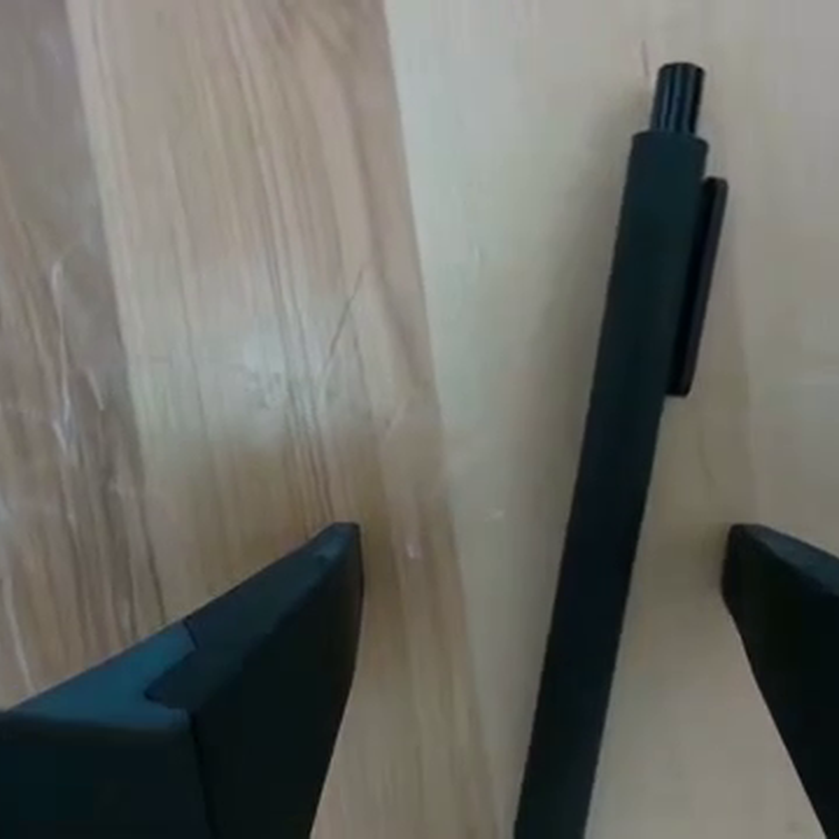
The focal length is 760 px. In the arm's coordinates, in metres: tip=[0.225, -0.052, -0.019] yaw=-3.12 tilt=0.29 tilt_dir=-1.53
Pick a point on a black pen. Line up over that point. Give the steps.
Black pen: pixel (618, 443)
Going straight down, the gripper lands at: (543, 559)
Gap right in the picture ≈ 0.009 m
Gap up in the picture ≈ 0.017 m
Picture right, in the arm's axes = (cos(yaw), sin(yaw)) = (cos(-3.12), sin(-3.12)) = (-1.000, -0.022)
Picture up, in the arm's axes = (-sin(yaw), cos(yaw)) = (0.022, -1.000)
Move = gap right × picture right + gap up × picture up = 0.009 × (-1.000, -0.022) + 0.017 × (0.022, -1.000) = (-0.009, -0.017) m
Target = tip + move = (0.225, -0.052) + (-0.009, -0.017) = (0.216, -0.069) m
Distance to move = √((-0.009)² + (-0.017)²) = 0.019 m
Lined up to begin with (within 0.02 m)? 0.019 < 0.02, so yes
